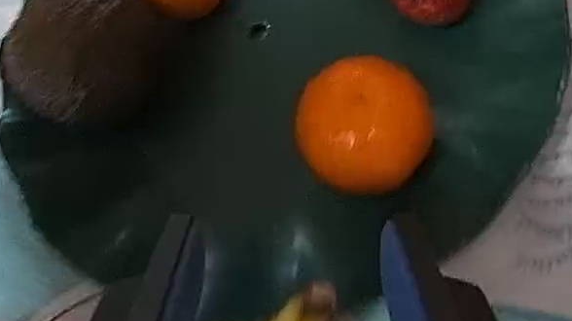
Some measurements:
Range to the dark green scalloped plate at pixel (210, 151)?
About 22.8 cm
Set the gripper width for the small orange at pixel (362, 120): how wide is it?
About 4.5 cm
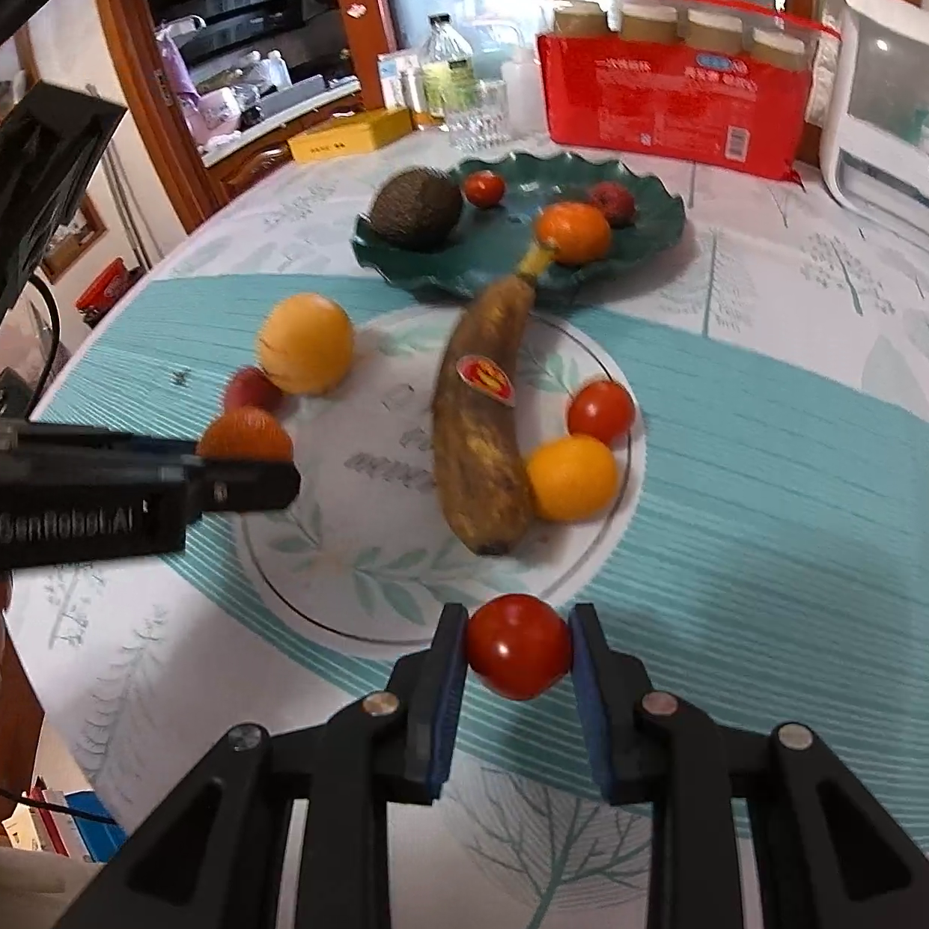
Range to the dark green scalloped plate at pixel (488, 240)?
About 28.4 cm
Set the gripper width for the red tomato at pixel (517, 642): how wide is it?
About 2.5 cm
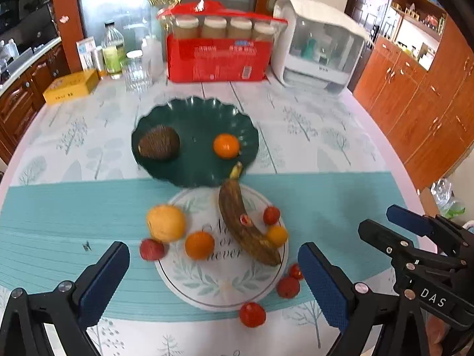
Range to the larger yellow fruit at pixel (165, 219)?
About 24.9 cm
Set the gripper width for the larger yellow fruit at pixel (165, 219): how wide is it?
About 5.0 cm
